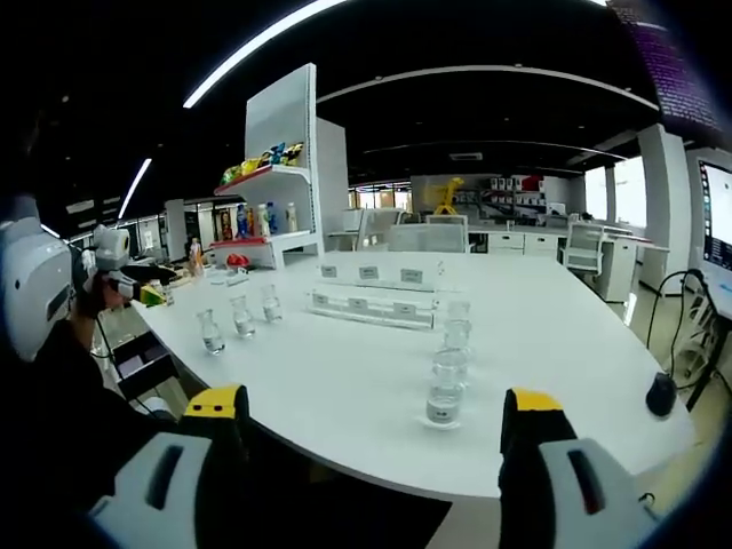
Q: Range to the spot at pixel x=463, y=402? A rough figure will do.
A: Looks like 28 centimeters.
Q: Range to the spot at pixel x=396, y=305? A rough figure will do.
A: Looks like 52 centimeters.
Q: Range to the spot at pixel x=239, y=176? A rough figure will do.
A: Looks like 122 centimeters.
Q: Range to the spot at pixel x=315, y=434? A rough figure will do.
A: Looks like 24 centimeters.
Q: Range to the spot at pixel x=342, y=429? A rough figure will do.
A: Looks like 25 centimeters.
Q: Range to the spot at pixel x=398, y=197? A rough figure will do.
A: Looks like 548 centimeters.
